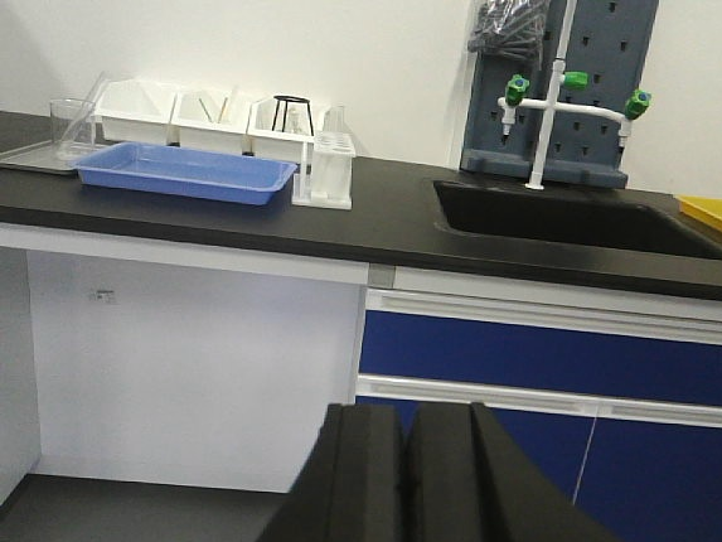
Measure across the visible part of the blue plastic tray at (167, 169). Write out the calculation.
Real size ≈ 32.7 cm
Edge pixels: (80, 159), (284, 184)
Size in pixels = √((284 − 80)² + (184 − 159)²) = 206 px
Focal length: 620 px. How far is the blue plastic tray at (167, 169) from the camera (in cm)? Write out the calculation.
Distance = focal length × real size ÷ size in pixels = 620 × 32.7 ÷ 206 = 98.4 cm
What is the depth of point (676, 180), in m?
1.64
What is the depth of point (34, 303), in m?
1.29
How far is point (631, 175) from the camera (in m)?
1.63
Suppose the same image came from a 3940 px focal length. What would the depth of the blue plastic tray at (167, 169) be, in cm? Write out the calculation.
Distance = focal length × real size ÷ size in pixels = 3940 × 32.7 ÷ 206 = 625.4 cm
